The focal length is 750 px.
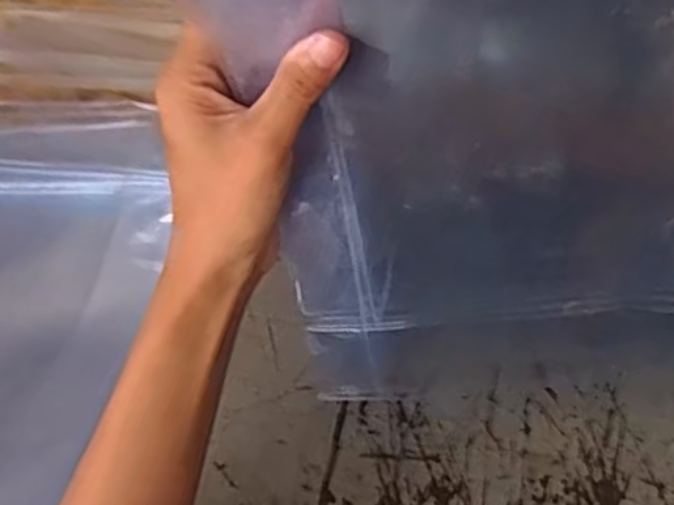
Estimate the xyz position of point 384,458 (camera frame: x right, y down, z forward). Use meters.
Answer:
(0.028, 0.106, 0.392)

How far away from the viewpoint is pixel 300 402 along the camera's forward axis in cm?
41.9

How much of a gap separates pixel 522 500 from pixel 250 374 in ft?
0.537

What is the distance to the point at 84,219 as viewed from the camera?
482mm

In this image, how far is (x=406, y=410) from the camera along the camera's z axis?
1.317 feet

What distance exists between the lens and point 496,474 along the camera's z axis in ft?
1.228

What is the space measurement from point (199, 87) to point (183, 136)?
19 mm

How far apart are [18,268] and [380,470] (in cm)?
25.0

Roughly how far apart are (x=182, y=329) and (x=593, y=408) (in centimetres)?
21.6

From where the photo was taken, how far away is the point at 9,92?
0.587 meters

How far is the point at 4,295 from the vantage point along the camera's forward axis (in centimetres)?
47.8

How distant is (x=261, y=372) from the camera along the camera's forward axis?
434 millimetres

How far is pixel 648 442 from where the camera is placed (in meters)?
0.366

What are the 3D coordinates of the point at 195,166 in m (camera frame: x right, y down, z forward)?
(-0.050, -0.033, 0.294)

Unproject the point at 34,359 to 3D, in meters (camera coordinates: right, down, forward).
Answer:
(-0.151, 0.055, 0.429)

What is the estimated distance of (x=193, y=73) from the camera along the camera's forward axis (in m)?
0.285
